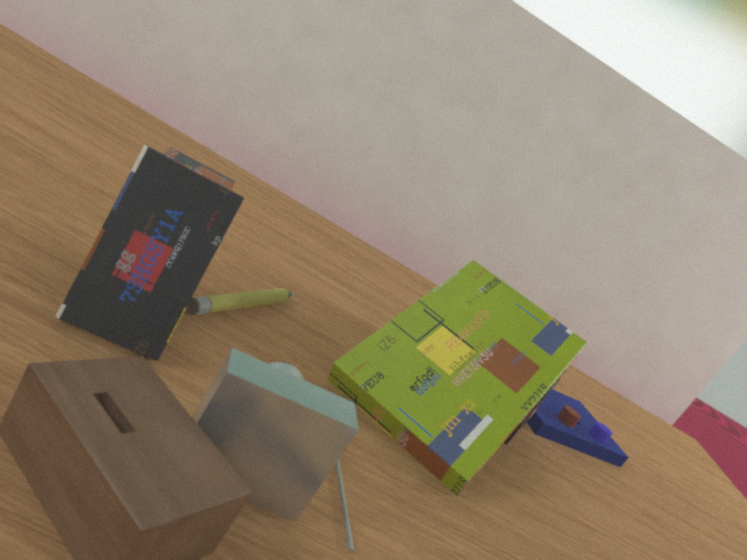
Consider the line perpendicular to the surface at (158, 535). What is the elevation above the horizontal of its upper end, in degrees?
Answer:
0
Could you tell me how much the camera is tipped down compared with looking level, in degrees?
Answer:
16
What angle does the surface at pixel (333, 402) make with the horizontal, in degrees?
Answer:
0
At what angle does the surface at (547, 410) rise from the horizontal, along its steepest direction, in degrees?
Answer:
0
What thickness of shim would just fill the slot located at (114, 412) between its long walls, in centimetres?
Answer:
0.7
